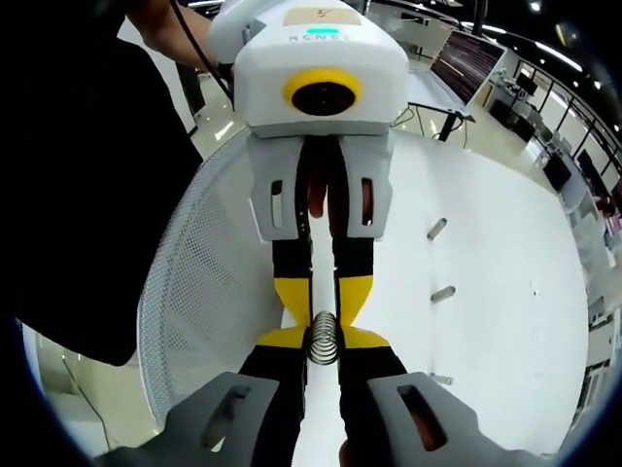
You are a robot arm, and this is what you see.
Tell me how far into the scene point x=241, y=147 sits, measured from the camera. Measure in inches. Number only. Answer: 10.3
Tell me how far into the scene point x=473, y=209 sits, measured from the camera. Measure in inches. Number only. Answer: 15.3
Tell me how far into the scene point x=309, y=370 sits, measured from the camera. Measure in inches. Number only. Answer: 9.7
